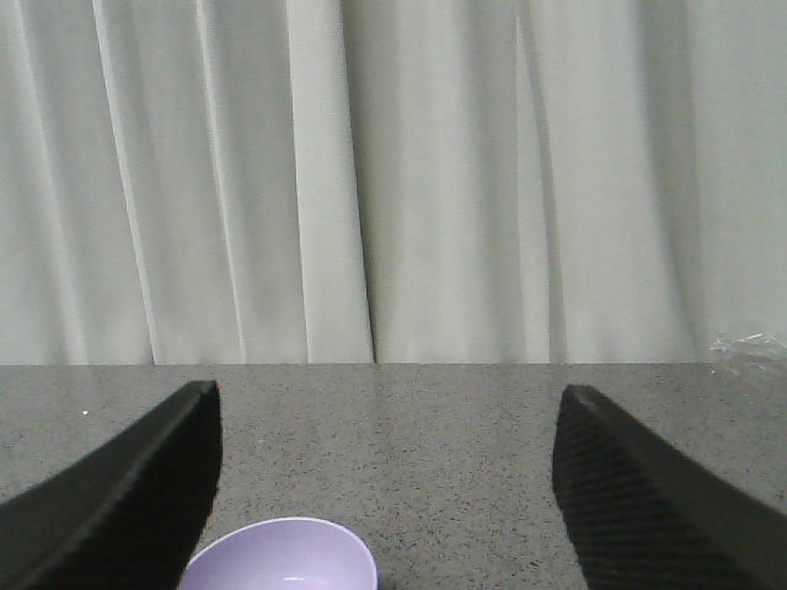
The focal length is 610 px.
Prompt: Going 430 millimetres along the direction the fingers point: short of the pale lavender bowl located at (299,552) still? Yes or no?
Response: no

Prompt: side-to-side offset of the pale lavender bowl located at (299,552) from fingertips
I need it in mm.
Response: left: 65 millimetres

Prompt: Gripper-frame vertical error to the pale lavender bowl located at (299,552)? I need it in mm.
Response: down: 274 millimetres

